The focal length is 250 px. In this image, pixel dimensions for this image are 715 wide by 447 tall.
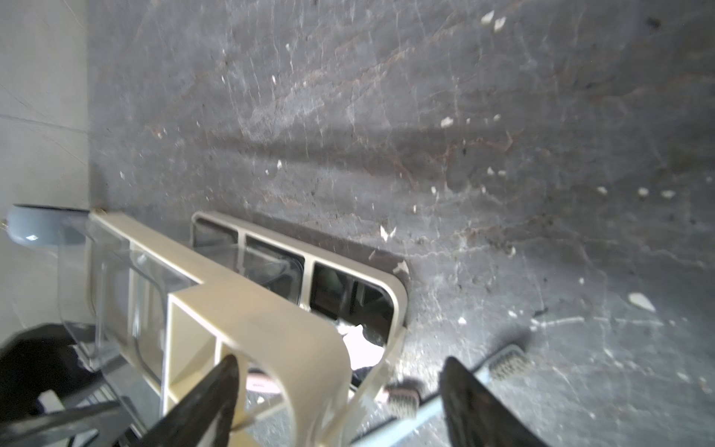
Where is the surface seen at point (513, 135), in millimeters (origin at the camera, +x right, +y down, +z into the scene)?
(92, -44, 135)

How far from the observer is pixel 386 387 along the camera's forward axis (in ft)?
0.587

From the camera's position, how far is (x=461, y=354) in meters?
0.153

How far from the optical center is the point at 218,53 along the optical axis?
0.256 m

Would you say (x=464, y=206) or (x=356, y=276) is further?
(x=356, y=276)

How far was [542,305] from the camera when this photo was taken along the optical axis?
5.20 inches

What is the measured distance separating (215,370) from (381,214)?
0.414 feet

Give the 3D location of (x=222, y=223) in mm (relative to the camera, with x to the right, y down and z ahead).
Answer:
(-123, 0, 253)

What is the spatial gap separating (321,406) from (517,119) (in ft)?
0.523

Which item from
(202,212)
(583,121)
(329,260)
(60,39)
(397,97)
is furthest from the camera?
(60,39)

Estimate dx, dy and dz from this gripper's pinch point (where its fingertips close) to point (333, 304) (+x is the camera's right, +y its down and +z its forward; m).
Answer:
(-0.009, 0.006, 0.095)

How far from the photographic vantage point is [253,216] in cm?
24.1

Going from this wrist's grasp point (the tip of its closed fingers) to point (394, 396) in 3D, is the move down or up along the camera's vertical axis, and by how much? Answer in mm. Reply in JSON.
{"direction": "down", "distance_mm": 62}

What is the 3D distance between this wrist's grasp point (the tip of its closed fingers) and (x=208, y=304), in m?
0.066

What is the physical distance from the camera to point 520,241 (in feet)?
0.445

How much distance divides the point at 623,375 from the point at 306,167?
21.6 centimetres

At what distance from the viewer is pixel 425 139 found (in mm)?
158

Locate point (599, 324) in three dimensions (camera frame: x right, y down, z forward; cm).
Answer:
(12.4, 4.6, 12.1)

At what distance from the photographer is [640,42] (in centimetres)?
11.1

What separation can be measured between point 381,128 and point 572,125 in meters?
0.102

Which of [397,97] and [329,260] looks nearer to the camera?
[397,97]

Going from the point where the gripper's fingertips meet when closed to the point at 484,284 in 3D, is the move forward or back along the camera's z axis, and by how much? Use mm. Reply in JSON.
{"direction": "forward", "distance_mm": 50}

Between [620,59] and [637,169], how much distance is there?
0.047 meters

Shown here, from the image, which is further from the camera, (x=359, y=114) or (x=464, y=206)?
(x=359, y=114)

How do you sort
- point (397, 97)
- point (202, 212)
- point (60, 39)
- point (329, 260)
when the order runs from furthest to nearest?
1. point (60, 39)
2. point (202, 212)
3. point (329, 260)
4. point (397, 97)

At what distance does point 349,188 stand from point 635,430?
18.9 centimetres

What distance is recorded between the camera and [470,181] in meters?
0.147
